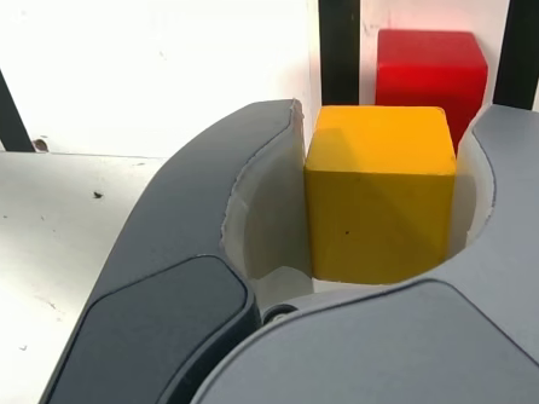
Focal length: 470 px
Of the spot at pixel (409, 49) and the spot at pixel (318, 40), the spot at pixel (318, 40) is lower.
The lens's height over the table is 207mm.
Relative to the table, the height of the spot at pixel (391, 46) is 20mm.
